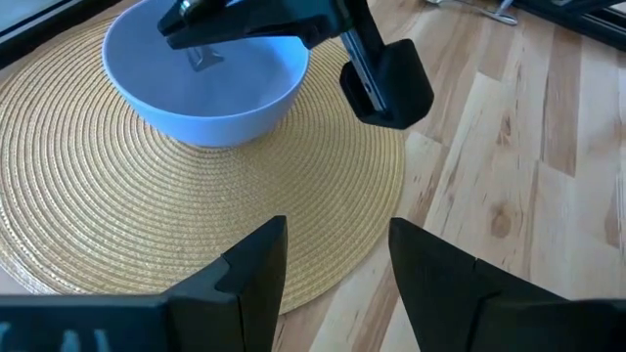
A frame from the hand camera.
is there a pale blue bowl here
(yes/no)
Yes
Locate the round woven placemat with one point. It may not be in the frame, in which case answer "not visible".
x=116, y=204
